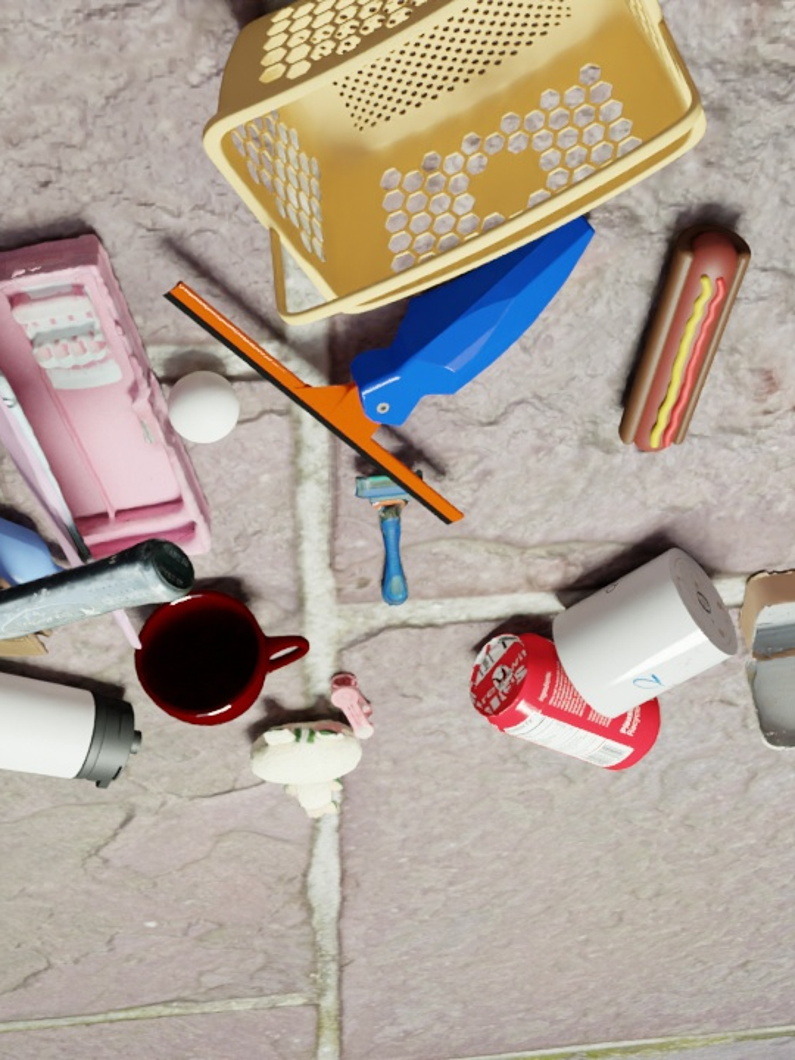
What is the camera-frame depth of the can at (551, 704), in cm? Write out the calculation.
Opposite edges: (475, 660), (652, 748)
Physical size parallel to the image plane ≈ 14.7 cm
Apparent size = √((652 − 475)² + (748 − 660)²) = 198 px
Focal length ≈ 1350 px
Distance from the camera = focal length × physical size / apparent size = 1350 × 14.7 / 198 = 100.2 cm
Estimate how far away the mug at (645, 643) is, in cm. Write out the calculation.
Opposite edges: (566, 676), (717, 591)
Physical size parallel to the image plane ≈ 12.2 cm
Apparent size = √((717 − 566)² + (676 − 591)²) = 173 px
Distance from the camera = focal length × physical size / apparent size = 1350 × 12.2 / 173 = 95.2 cm
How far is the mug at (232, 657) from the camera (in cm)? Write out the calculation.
Opposite edges: (155, 704), (251, 612)
Physical size parallel to the image plane ≈ 9.1 cm
Apparent size = √((251 − 155)² + (704 − 612)²) = 133 px
Distance from the camera = focal length × physical size / apparent size = 1350 × 9.1 / 133 = 92.4 cm
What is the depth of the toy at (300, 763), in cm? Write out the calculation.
Opposite edges: (250, 756), (362, 756)
Physical size parallel to the image plane ≈ 8.6 cm
Apparent size = 362 − 250 = 112 px
Distance from the camera = focal length × physical size / apparent size = 1350 × 8.6 / 112 = 103.7 cm
